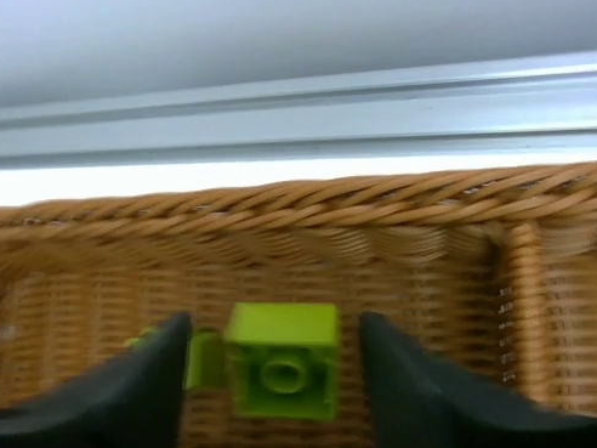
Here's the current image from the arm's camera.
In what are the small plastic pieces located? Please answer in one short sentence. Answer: They are inside a woven, wicker-style basket.
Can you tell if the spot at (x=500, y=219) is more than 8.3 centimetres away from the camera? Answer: Yes.
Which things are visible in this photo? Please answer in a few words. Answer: Green plastic blocks, a woven basket, dark gripper fingers and a pale metallic edge.
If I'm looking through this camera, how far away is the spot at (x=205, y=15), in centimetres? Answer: Around 26.8 centimetres.
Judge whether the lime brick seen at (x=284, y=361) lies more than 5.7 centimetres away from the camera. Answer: Yes.
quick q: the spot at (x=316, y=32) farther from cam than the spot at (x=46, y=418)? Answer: Yes.
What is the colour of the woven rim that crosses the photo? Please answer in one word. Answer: Brown
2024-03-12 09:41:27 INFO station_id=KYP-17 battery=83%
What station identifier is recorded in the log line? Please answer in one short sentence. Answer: The recorded station identifier is KYP-17.
